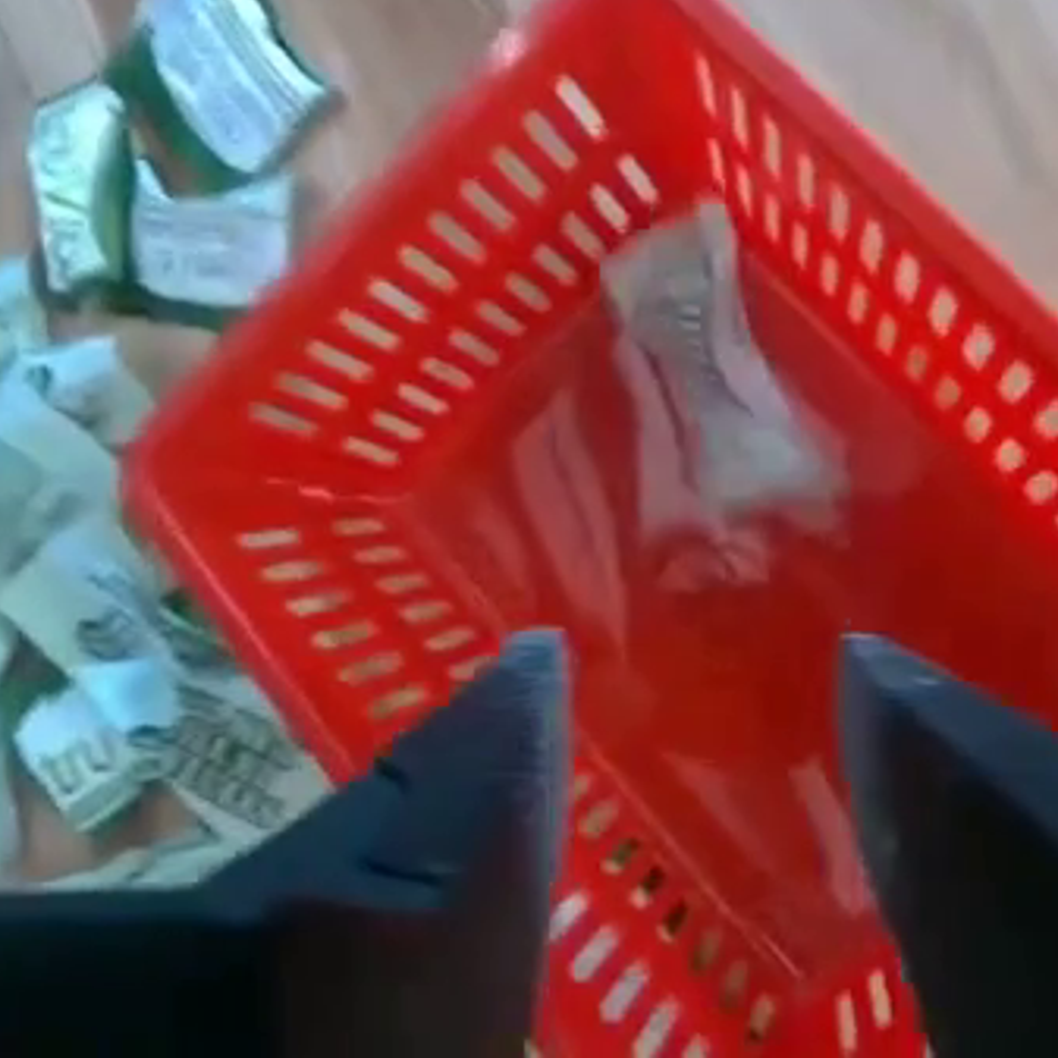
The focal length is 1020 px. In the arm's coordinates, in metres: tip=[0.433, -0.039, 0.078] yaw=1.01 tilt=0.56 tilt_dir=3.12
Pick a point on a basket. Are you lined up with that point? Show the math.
Basket: pixel (381, 475)
Going straight down, the gripper lands at: (809, 644)
Error right in the image ≈ -0.080 m
Error up in the image ≈ 0.032 m
Image right, in the arm's axes = (cos(yaw), sin(yaw)) = (cos(1.01), sin(1.01)) = (0.532, 0.847)
Image up, in the arm's axes = (-sin(yaw), cos(yaw)) = (-0.847, 0.532)
Move = error right × image right + error up × image up = -0.080 × (0.532, 0.847) + 0.032 × (-0.847, 0.532) = (-0.070, -0.051) m
New position = tip + move = (0.433, -0.039) + (-0.070, -0.051) = (0.363, -0.090) m
Length of the move = √((-0.070)² + (-0.051)²) = 0.087 m
Lined up (within 0.02 m)? 0.087 ≥ 0.02, so no
